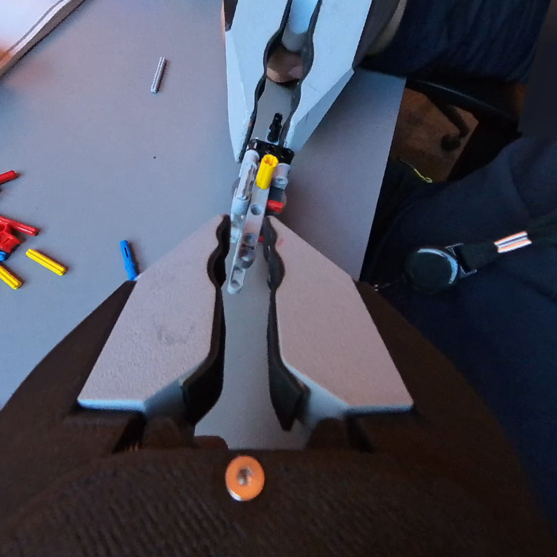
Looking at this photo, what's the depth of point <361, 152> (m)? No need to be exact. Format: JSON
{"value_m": 0.26}
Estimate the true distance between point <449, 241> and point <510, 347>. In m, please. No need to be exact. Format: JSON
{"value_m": 0.08}
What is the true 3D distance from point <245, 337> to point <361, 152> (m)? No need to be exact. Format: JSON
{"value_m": 0.17}
